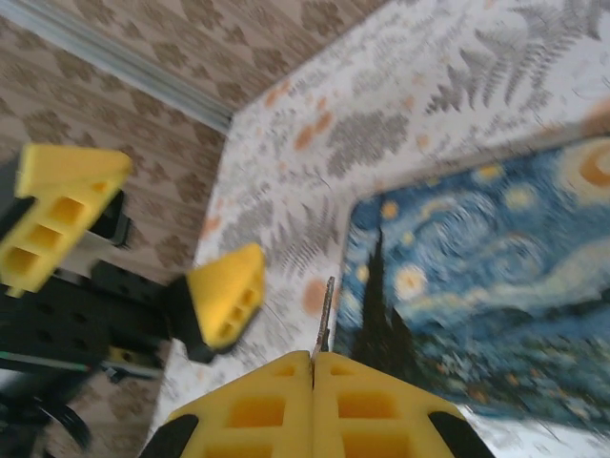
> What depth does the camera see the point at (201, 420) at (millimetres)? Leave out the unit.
62
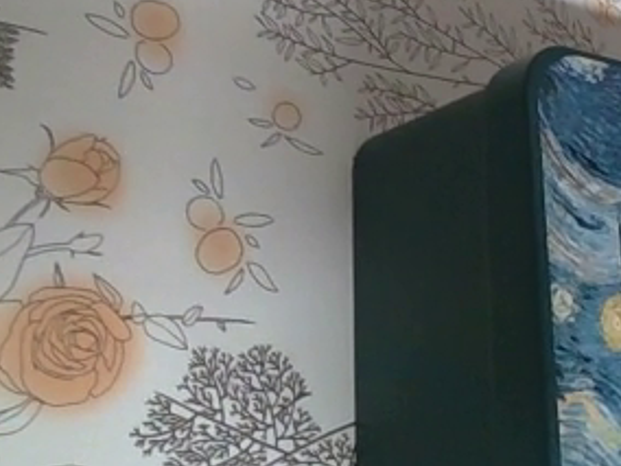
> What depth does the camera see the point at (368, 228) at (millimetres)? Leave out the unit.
229
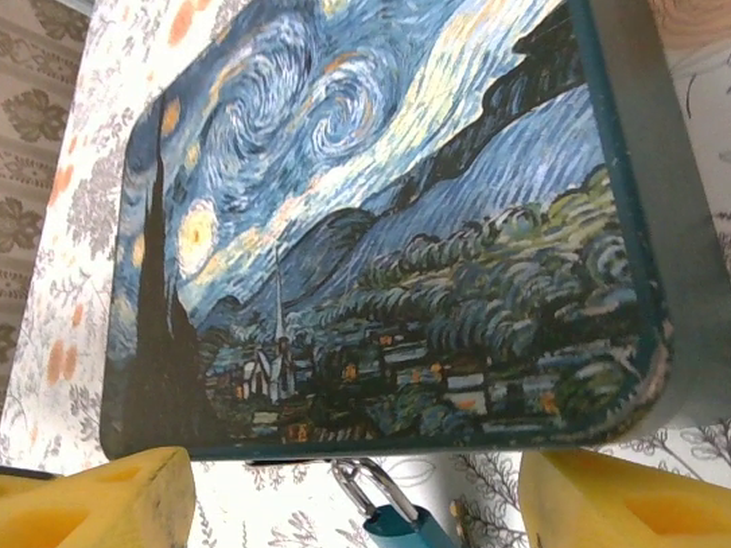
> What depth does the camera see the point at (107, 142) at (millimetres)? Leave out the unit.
467
